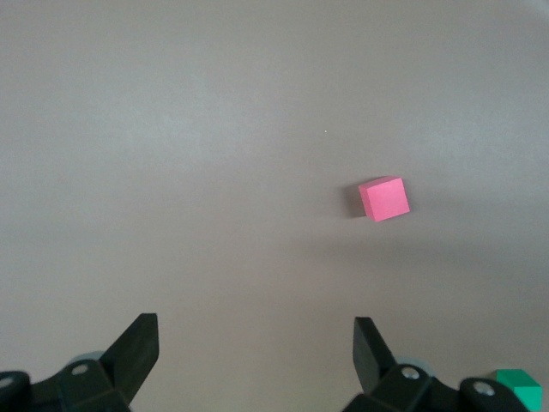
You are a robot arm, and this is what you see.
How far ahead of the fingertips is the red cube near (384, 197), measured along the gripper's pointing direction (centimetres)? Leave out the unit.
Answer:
38.9
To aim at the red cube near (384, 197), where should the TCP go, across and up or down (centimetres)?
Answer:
right by 18.7; up by 4.8
